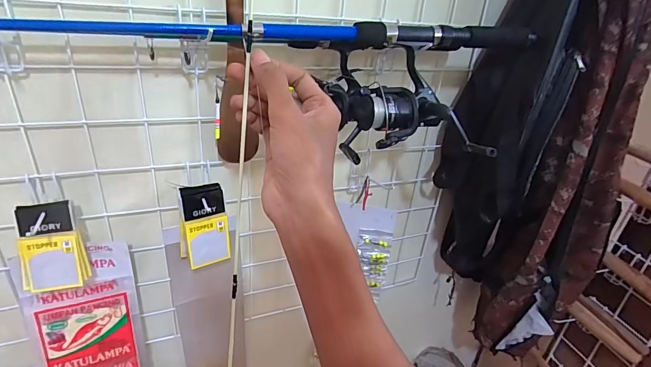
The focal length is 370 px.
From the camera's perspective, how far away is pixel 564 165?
0.529 metres

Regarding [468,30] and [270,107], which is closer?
[270,107]

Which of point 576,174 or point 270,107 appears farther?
point 576,174

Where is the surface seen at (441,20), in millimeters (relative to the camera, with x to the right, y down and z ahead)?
(158, -220, 505)

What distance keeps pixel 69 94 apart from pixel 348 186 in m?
0.371

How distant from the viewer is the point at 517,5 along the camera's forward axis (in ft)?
1.625

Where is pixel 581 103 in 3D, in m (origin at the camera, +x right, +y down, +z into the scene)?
(0.344, -0.108, 0.500)

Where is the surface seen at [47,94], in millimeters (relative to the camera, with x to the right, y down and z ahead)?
(-289, -92, 388)

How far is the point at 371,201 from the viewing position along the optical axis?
61.0 centimetres

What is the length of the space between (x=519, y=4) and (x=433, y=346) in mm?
731

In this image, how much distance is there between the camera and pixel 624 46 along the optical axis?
46.7cm

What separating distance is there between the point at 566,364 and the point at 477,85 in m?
0.589

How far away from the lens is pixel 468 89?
0.543 metres

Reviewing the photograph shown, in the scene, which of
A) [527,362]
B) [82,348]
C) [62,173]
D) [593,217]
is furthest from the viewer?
[527,362]

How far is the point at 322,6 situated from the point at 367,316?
1.165 ft

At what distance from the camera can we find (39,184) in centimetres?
42.3

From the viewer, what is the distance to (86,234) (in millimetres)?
464

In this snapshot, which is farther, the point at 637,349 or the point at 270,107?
the point at 637,349

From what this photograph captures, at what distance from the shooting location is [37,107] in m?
0.390

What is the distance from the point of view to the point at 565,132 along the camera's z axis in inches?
20.84

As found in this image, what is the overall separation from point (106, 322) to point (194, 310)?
0.118 meters

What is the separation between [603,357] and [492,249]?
27.1cm

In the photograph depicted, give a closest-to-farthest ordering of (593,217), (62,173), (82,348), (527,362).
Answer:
(62,173) < (82,348) < (593,217) < (527,362)
